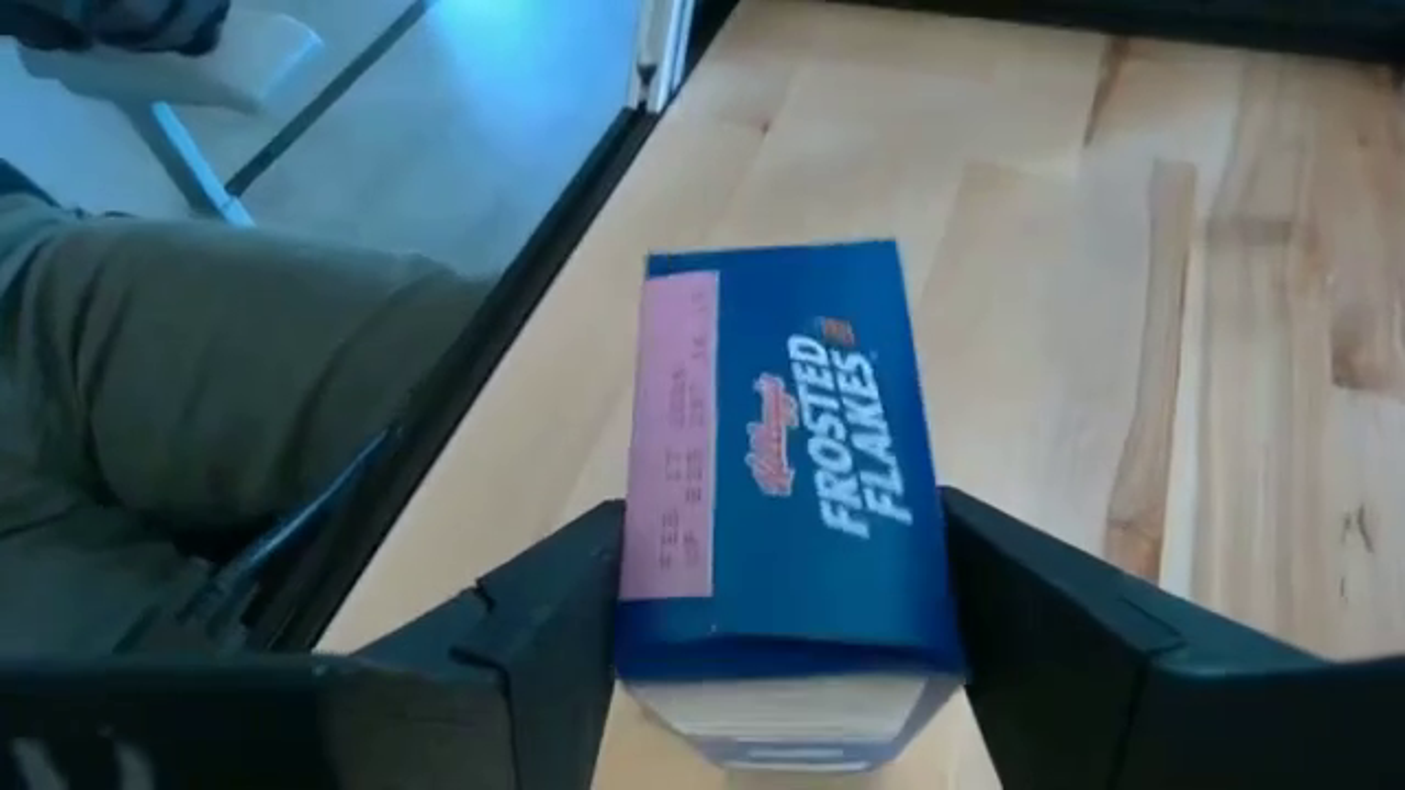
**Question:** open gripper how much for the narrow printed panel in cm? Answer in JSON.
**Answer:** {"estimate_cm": 1.1}

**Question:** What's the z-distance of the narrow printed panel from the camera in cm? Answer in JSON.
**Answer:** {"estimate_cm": 9.9}

